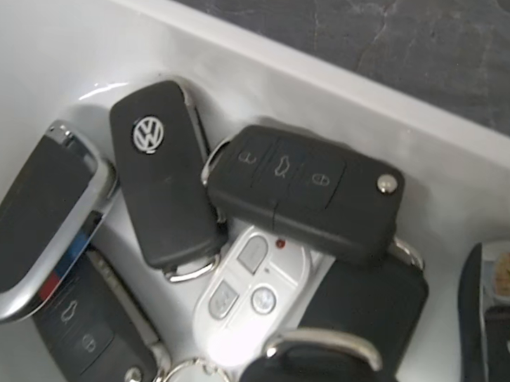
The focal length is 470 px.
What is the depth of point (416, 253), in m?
0.156
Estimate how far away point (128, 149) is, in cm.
17.7
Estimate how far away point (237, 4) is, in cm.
19.3
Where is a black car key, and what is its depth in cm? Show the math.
Position in the image: (153, 119)
Edges: (123, 192), (201, 174)
Apparent size = √((201 - 123)² + (192 - 174)²) = 80 px
True size ≈ 3.1 cm
Distance from the camera = focal length · true size / apparent size = 470 · 3.1 / 80 = 18.2 cm
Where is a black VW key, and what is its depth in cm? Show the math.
Position in the image: (293, 183)
Edges: (217, 155), (395, 223)
Apparent size = √((395 - 217)² + (223 - 155)²) = 191 px
True size ≈ 6.5 cm
Distance from the camera = focal length · true size / apparent size = 470 · 6.5 / 191 = 16.0 cm
